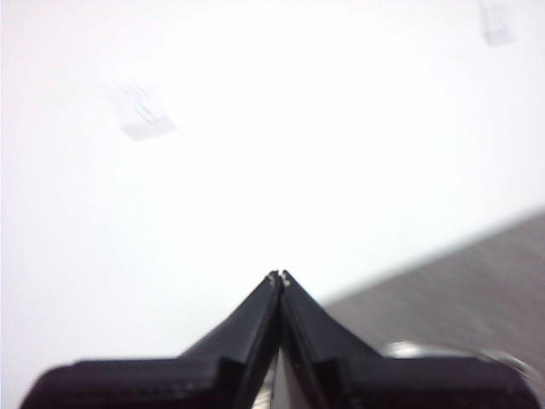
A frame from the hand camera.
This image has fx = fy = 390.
depth reading for the surface at (467, 45) (inches):
33.3
estimated depth of the surface at (24, 252) (inches):
27.6
range to the surface at (475, 234) (inches):
39.4
3D distance between the surface at (504, 230) and the surface at (467, 45) (inches):
18.4
range the surface at (24, 252) to the surface at (180, 224) (inches):
10.9
